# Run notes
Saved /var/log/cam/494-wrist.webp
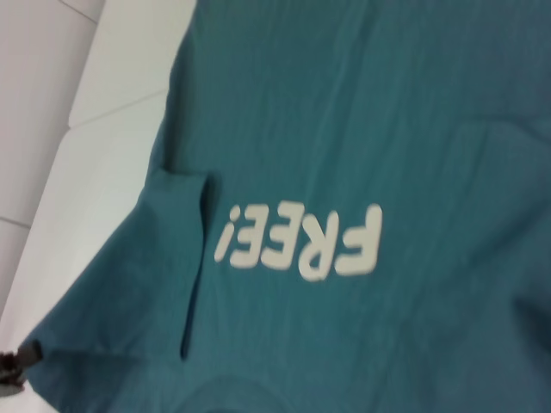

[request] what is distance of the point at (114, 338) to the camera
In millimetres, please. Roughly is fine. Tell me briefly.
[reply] Roughly 514 mm from the viewpoint.
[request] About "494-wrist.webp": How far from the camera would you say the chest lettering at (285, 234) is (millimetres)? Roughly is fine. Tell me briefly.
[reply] Estimated at 409 mm.
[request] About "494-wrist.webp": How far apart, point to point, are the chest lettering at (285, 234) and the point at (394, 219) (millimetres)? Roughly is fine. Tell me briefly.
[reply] About 100 mm, straight-line.
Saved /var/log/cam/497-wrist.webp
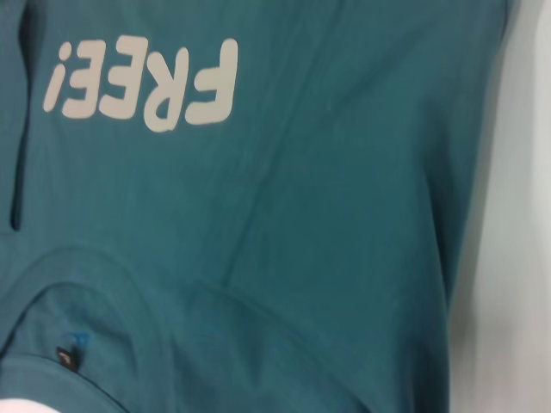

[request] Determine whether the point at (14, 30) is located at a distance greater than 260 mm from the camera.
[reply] Yes
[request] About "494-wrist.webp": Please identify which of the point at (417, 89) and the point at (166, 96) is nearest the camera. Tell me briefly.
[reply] The point at (417, 89), it seems.
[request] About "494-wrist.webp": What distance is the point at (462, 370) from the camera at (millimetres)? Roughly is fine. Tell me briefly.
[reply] Its depth is about 276 mm.
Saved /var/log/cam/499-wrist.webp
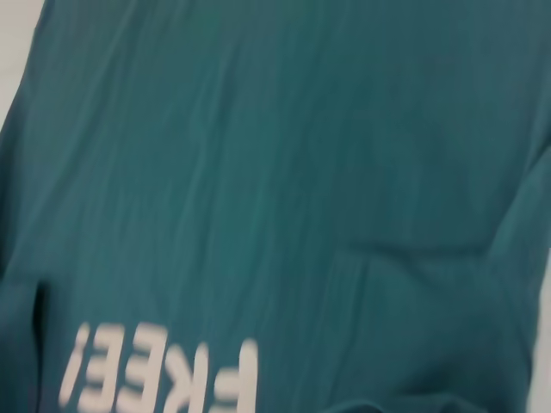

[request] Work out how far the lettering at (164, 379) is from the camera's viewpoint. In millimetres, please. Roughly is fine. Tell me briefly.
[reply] The depth is 329 mm.
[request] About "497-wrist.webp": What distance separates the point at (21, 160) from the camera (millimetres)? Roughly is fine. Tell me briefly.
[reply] The point at (21, 160) sits about 411 mm away.
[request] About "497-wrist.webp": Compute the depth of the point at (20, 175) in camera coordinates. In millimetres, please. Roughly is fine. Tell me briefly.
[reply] I'd say 411 mm.
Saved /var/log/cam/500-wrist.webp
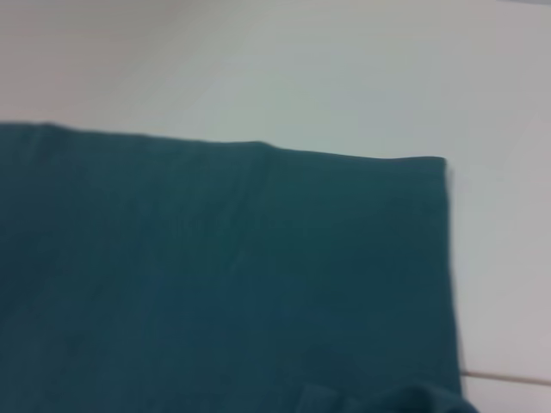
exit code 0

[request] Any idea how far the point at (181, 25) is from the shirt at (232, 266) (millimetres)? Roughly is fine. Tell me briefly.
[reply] approx 401 mm
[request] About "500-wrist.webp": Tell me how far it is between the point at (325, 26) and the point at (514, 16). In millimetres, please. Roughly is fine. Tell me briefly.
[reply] Close to 258 mm.
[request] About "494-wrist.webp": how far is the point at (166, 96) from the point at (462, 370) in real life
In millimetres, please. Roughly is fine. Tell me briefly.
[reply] It's about 453 mm.
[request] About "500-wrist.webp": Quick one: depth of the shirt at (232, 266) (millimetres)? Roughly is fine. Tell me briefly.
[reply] Looks like 356 mm.
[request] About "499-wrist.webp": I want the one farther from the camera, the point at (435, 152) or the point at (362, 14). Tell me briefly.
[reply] I think the point at (362, 14).
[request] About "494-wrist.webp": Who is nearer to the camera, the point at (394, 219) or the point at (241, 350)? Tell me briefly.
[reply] That's the point at (394, 219).
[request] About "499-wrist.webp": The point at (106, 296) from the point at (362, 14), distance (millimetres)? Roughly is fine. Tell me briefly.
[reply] The distance is about 263 mm.
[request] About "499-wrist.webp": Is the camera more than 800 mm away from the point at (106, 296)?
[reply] No
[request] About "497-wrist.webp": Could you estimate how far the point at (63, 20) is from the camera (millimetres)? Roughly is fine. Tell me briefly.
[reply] Estimated at 404 mm.
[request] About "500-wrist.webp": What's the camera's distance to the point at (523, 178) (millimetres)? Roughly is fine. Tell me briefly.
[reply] 439 mm from the camera.
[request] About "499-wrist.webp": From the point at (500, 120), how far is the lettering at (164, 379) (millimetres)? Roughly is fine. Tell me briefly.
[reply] Around 245 mm, point to point.
